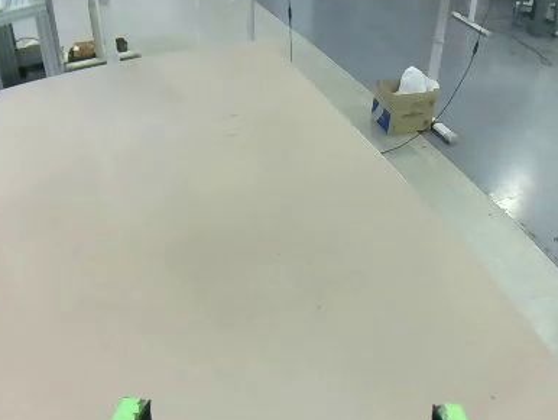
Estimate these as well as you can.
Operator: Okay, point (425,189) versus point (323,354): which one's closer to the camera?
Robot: Point (323,354).
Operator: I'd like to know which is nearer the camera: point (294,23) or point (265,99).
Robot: Point (265,99).
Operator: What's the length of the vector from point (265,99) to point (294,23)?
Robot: Roughly 3333 mm.
